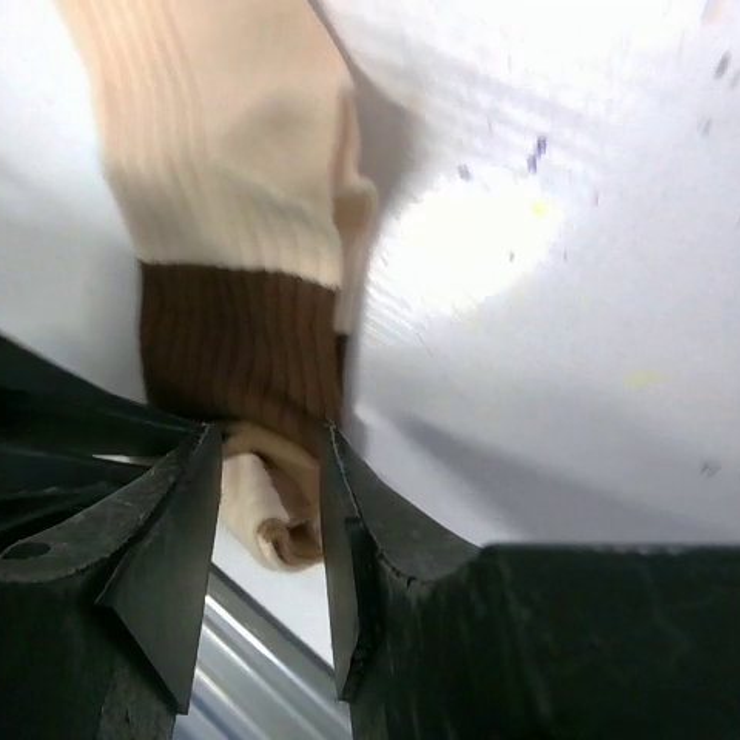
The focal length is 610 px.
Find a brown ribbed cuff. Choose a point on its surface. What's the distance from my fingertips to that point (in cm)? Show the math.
Where the fingertips would meet: at (268, 442), depth ≈ 14.9 cm
Brown ribbed cuff: at (238, 346), depth ≈ 18.3 cm
Forward = object depth − fingertip depth = 18.3 − 14.9 = 3.4 cm
Right of the fingertips ≈ -1.0 cm
Down from the fingertips ≈ -2.5 cm
Straight-line distance = √(forward² + right² + down²) = √(3.4² + (-1.0)² + (-2.5)²) = 4.3 cm
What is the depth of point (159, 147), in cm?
17.0
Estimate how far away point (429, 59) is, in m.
0.132
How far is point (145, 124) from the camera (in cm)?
17.3
